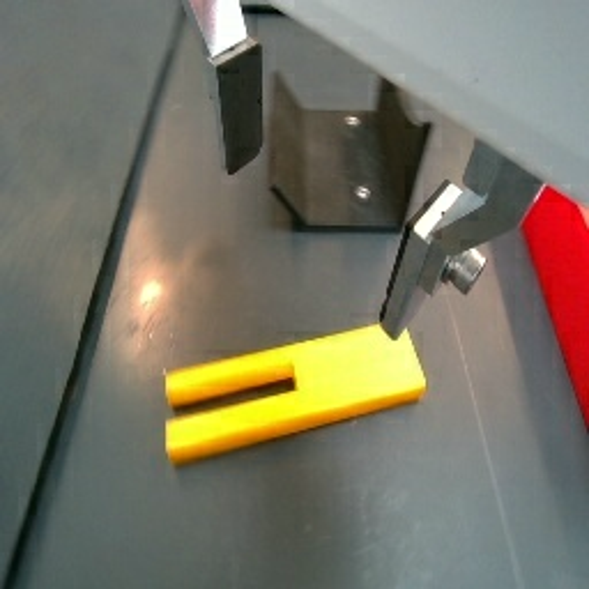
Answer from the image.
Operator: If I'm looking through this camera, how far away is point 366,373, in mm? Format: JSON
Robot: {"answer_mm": 214}
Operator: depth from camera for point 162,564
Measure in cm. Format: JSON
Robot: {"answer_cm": 18.0}
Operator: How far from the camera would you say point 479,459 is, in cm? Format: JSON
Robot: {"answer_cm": 20.7}
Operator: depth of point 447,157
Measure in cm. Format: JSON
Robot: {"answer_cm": 33.3}
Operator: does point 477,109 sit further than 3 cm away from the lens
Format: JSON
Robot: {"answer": true}
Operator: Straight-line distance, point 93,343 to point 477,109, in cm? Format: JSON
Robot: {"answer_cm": 24.3}
